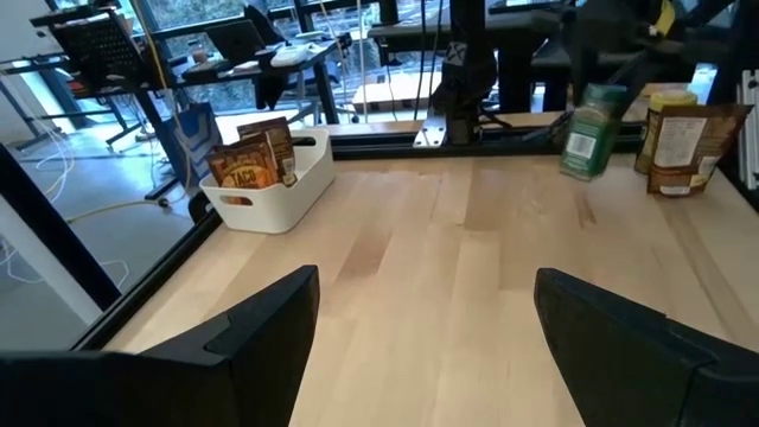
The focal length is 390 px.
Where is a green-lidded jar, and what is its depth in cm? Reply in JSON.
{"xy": [594, 128], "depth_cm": 43.4}
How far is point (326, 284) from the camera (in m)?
0.46
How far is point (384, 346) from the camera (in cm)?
37.3
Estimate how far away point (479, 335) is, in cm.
36.7
